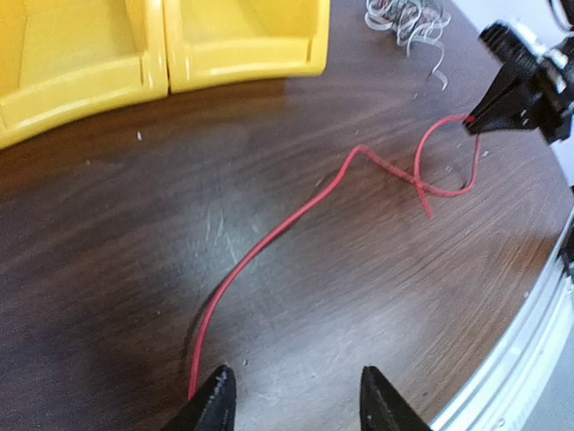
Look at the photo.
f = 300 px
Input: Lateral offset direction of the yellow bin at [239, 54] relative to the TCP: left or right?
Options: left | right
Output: left
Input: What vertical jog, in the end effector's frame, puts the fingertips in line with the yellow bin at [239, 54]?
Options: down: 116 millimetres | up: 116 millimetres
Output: up: 116 millimetres
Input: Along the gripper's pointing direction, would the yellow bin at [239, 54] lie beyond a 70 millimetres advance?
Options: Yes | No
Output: Yes
